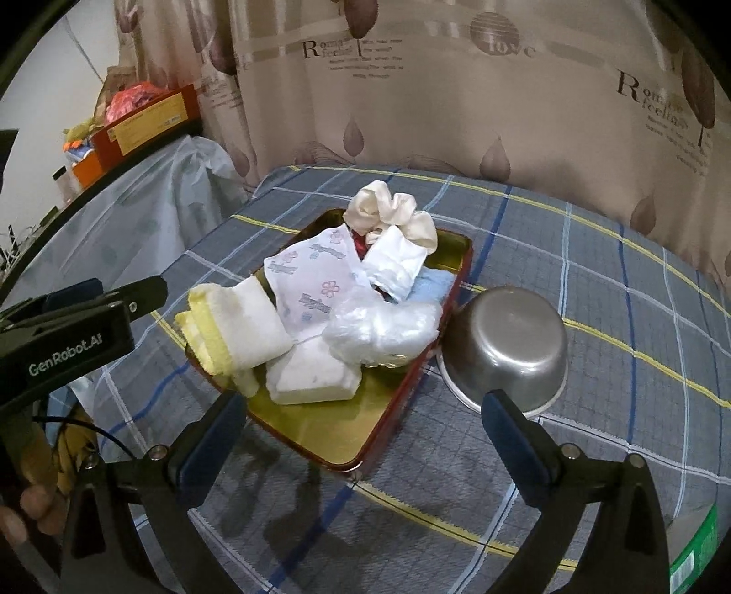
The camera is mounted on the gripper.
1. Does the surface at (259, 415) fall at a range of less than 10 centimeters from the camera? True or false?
False
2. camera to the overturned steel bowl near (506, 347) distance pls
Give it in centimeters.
18.4 centimeters
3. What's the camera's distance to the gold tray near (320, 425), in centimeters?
20.1 centimeters
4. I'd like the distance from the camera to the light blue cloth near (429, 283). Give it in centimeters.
24.2 centimeters
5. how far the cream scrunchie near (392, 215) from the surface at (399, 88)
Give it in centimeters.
29.6 centimeters
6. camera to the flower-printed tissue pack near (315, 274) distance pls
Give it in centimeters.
22.8 centimeters
